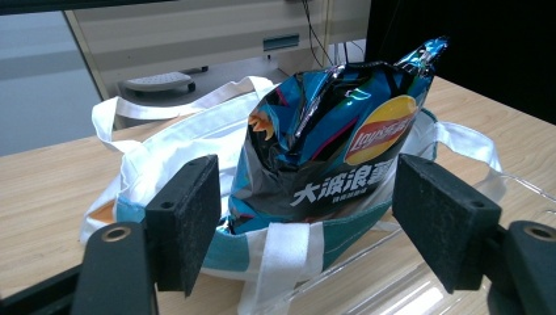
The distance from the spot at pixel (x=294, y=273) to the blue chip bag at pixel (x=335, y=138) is 7.9 centimeters.
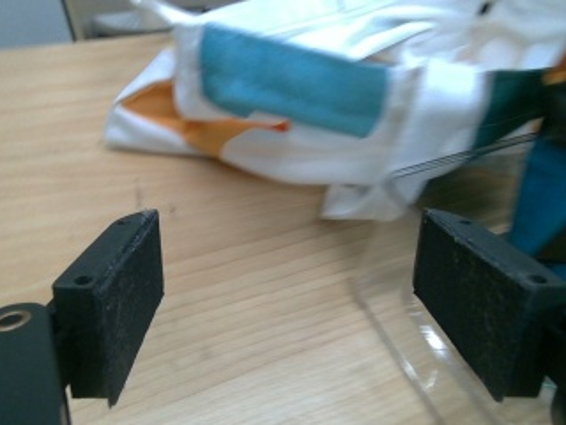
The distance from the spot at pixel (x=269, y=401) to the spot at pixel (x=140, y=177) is 17.1 centimeters.
